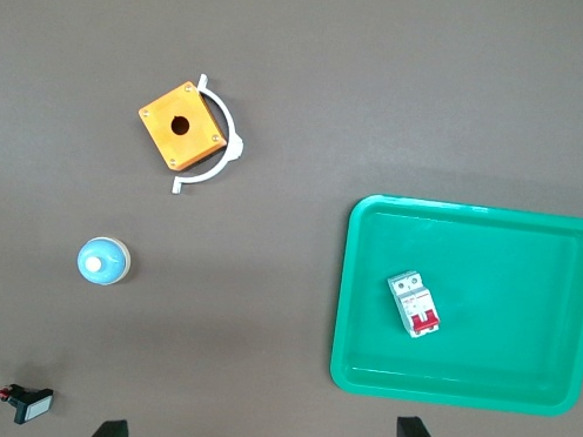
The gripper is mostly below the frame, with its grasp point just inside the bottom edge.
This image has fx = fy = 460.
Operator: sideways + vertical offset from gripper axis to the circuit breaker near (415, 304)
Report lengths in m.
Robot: right 0.161, down 0.037
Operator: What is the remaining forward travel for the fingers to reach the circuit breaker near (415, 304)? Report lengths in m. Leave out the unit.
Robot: 0.379
